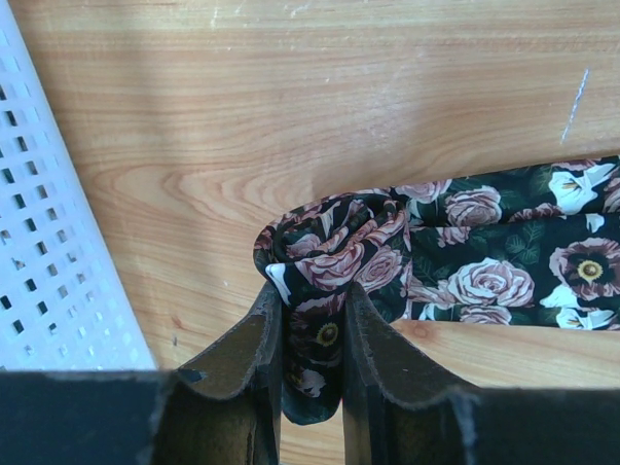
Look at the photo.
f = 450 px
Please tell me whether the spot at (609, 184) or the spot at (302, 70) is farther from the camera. Out of the spot at (609, 184) and the spot at (302, 70), the one further from the camera is the spot at (302, 70).
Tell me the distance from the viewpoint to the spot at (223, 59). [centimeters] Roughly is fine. The spot at (223, 59) appears at a camera distance of 18 centimeters.
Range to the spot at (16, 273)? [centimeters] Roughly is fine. The camera sees the spot at (16, 273) at a depth of 17 centimeters.
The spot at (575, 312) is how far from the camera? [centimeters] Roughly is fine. In this image, the depth of the spot at (575, 312) is roughly 16 centimeters.
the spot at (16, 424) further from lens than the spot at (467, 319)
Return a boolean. False
